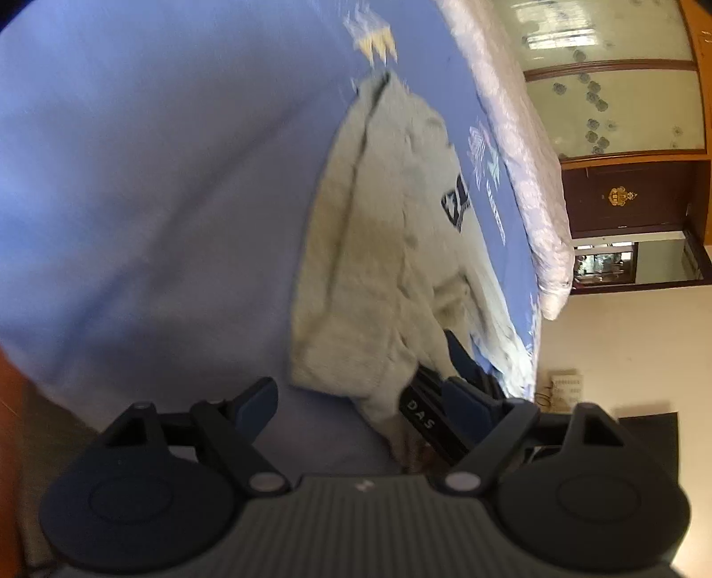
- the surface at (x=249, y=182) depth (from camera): 0.163 m.
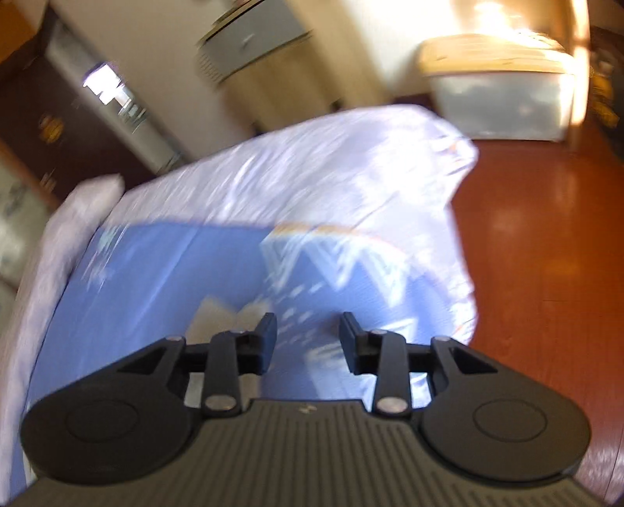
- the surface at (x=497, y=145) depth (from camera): 0.750 m.
